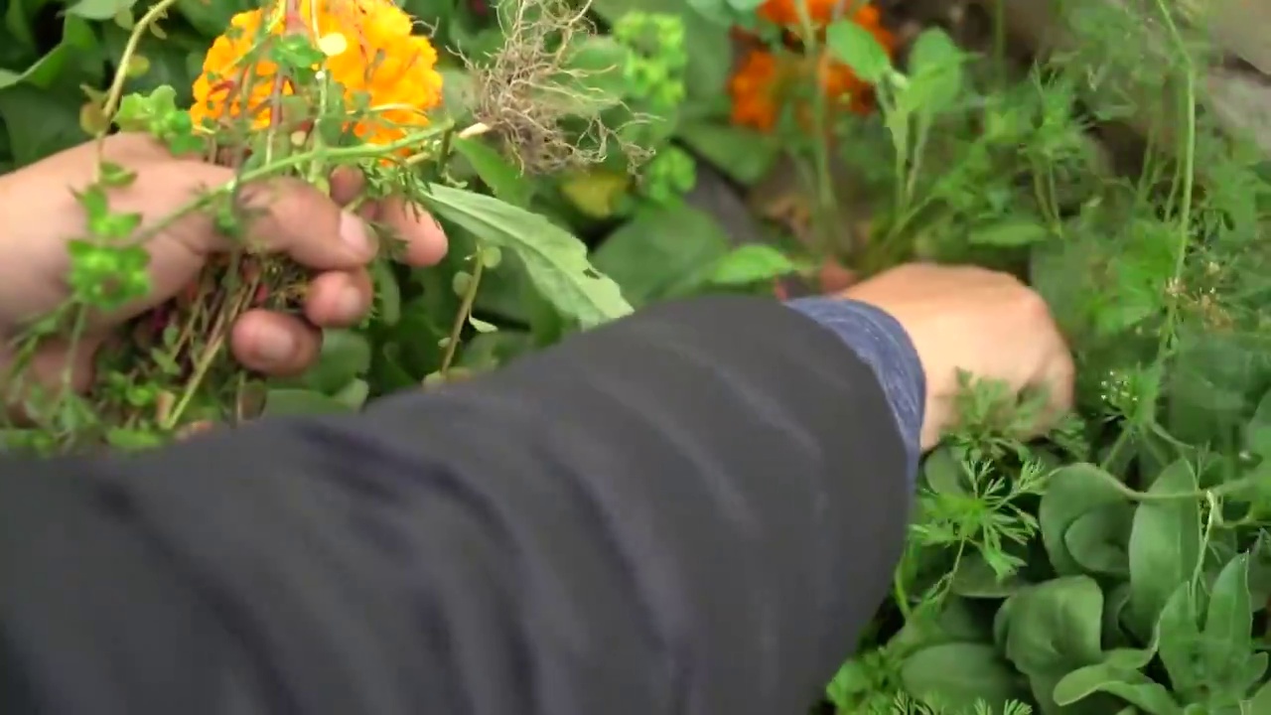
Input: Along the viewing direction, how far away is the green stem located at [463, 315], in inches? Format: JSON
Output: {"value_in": 28}
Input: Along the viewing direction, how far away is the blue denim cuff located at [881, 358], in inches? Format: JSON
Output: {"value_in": 28}
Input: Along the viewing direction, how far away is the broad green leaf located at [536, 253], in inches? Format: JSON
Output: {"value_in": 28}
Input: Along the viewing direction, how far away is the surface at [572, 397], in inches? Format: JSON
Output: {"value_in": 22}
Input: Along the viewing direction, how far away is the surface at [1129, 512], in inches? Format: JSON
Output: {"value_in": 30}
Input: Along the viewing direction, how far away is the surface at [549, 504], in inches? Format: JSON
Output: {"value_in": 21}
